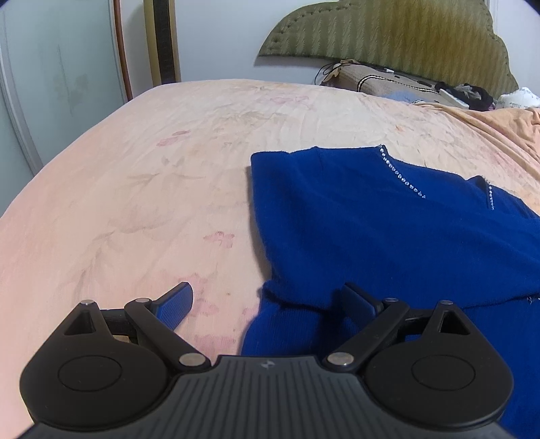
Give the depth of the spot at x=377, y=80 relative to the camera. I need it in centimeters. No need to be exact. Reply in plain English.
Estimated at 80 centimeters.

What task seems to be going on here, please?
Folding a garment

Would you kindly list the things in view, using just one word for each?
garment, sheet, bed, headboard, gripper, wall

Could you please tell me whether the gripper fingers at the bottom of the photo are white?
No, the gripper fingers are black.

